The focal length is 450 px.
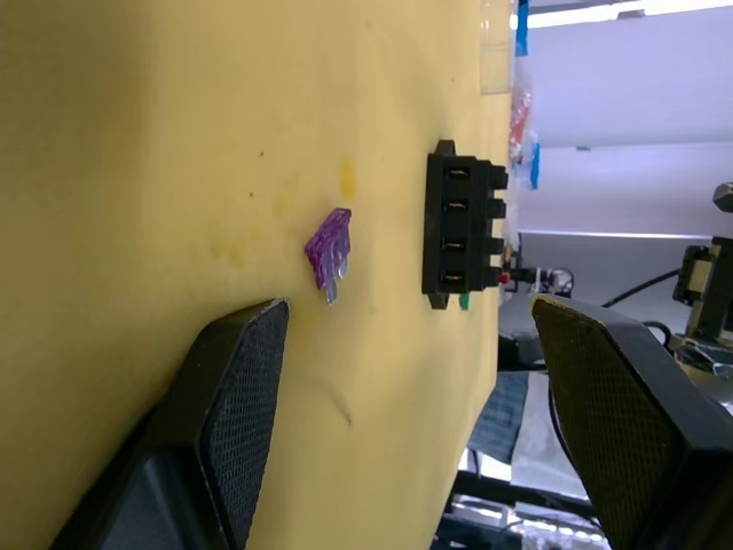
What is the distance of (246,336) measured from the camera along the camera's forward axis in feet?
0.249

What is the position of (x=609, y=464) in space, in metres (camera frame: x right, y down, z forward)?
(0.038, 0.031, 0.070)

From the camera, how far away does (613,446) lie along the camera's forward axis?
0.225ft

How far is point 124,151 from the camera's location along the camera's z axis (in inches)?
2.59

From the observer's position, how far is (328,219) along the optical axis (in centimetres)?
12.1

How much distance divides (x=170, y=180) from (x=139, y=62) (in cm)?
1.7

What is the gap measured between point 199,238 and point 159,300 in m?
0.014

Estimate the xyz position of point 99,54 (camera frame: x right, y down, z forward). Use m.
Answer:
(-0.036, -0.028, 0.061)

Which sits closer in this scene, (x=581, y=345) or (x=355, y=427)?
(x=581, y=345)

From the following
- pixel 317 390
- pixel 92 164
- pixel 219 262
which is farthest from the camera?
pixel 317 390

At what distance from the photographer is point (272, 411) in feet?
0.291

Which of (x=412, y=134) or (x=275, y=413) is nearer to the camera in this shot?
(x=275, y=413)

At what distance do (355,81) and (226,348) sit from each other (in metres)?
0.092

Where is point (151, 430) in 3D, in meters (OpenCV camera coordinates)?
(-0.029, 0.022, 0.061)

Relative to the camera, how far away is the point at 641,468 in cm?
6.3

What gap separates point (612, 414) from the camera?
0.069 metres

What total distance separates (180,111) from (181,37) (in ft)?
0.039

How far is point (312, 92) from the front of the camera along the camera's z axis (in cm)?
11.0

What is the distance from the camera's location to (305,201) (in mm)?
110

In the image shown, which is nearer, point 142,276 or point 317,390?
point 142,276

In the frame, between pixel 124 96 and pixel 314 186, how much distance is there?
2.13 inches

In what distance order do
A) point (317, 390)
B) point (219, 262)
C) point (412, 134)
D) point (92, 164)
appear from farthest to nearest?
point (412, 134) > point (317, 390) > point (219, 262) > point (92, 164)

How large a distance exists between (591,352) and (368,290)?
0.081 meters
